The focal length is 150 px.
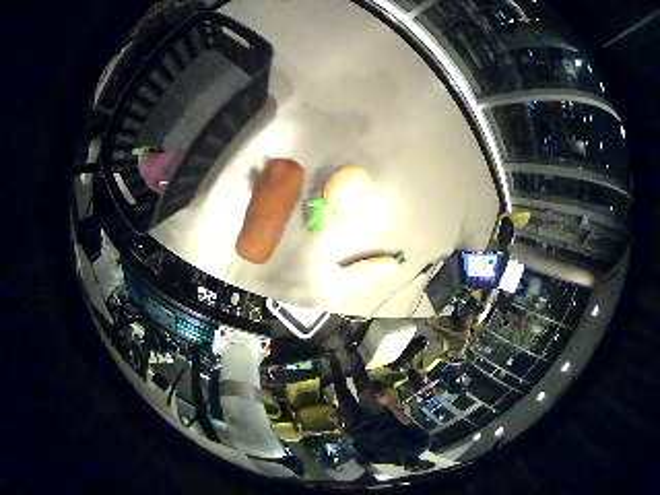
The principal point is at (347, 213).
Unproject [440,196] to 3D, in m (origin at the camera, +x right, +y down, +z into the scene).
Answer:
(0.349, -0.039, 0.543)

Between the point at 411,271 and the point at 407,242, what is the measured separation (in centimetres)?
13.7

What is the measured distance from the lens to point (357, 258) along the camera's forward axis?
43.0 centimetres

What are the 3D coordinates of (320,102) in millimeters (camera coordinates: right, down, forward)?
(-68, -247, 317)

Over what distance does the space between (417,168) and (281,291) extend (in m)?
0.54

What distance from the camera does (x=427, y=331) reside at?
6.455 feet

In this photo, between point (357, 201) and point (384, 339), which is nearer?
point (357, 201)

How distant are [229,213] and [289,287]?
0.769 ft

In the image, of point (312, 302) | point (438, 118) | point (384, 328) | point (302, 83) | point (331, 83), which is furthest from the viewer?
point (384, 328)

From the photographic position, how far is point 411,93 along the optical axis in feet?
1.35

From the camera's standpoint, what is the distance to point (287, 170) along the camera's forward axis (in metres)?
0.25

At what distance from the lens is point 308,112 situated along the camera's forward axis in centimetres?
31.1

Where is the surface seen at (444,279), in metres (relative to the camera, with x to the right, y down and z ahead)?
(0.468, 0.358, 0.643)

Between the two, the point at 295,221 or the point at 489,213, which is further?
the point at 489,213

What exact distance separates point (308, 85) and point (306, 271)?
456 mm

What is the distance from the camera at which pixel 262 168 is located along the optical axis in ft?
0.97

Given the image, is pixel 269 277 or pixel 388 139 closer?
pixel 269 277

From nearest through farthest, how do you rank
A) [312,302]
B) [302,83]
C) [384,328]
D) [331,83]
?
[302,83] → [331,83] → [312,302] → [384,328]

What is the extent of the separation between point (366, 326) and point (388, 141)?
1799 mm

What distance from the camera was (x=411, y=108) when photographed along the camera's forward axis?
422 mm

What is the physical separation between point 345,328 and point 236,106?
69.19 inches

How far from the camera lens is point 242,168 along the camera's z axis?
27.7cm

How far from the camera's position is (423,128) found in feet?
1.50
